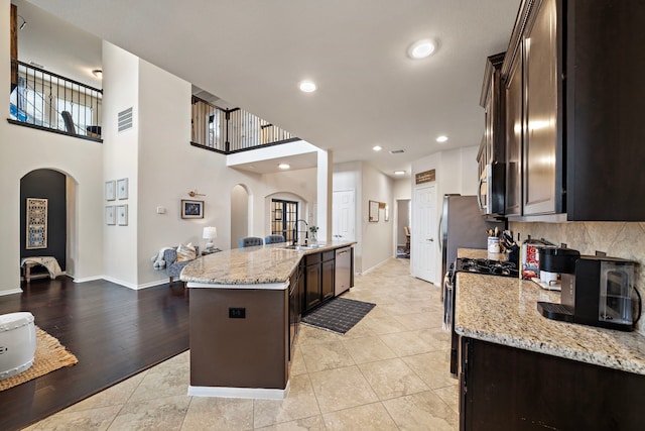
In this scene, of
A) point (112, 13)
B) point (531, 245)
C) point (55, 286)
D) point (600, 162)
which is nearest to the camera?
point (600, 162)

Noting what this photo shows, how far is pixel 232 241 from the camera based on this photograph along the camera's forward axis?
7.51 metres

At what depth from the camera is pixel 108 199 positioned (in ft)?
17.5

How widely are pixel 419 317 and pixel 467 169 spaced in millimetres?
2923

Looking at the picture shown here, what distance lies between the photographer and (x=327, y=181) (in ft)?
15.7

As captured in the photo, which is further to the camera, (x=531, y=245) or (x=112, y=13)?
(x=531, y=245)

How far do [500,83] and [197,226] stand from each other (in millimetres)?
5780

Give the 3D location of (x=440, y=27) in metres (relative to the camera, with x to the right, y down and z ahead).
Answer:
(0.76, -1.21, 1.68)

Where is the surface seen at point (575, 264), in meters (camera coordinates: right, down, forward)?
(1.02, 0.20, 1.05)

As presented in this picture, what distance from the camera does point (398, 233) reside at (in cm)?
1068

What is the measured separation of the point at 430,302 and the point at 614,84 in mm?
3887

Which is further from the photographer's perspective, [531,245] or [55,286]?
[55,286]

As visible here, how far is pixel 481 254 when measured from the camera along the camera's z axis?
10.3ft

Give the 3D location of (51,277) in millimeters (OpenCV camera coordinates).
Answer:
(-5547, 1260, 5352)

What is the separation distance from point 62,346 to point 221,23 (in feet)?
10.9

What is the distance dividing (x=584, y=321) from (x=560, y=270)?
21 centimetres

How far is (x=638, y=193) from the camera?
0.74 m

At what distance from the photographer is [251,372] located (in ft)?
6.36

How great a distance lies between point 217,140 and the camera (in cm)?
675

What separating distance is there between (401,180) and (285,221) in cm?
403

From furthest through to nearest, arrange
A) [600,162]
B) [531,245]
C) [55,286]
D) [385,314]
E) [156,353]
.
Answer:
1. [55,286]
2. [385,314]
3. [156,353]
4. [531,245]
5. [600,162]

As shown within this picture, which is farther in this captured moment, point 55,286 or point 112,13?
point 55,286

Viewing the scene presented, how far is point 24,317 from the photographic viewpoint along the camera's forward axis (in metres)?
2.20
